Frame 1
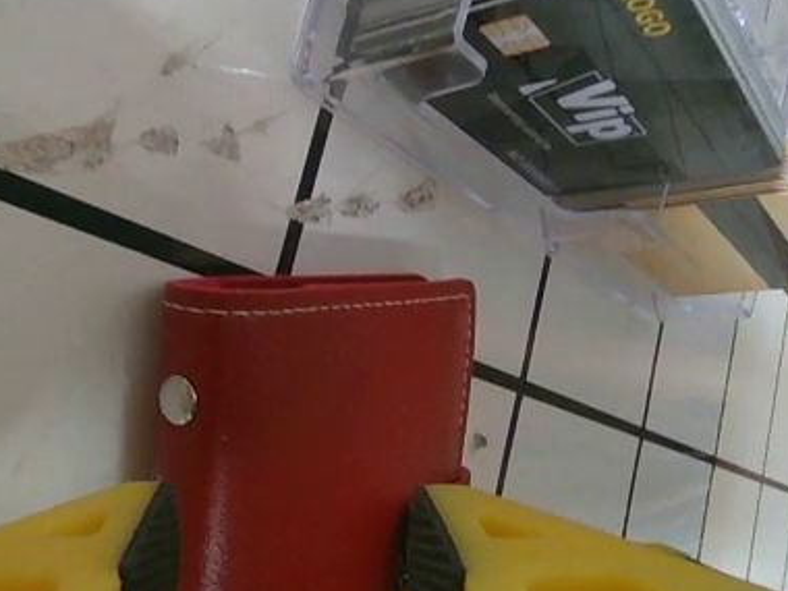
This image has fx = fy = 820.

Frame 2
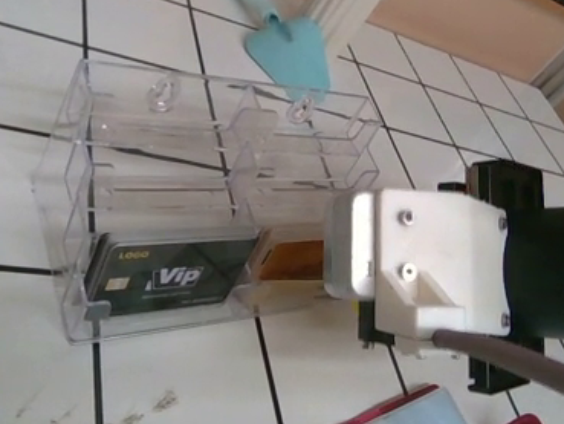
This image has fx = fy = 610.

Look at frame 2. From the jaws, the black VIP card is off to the left as seen in the photo.
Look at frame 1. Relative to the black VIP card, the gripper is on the left.
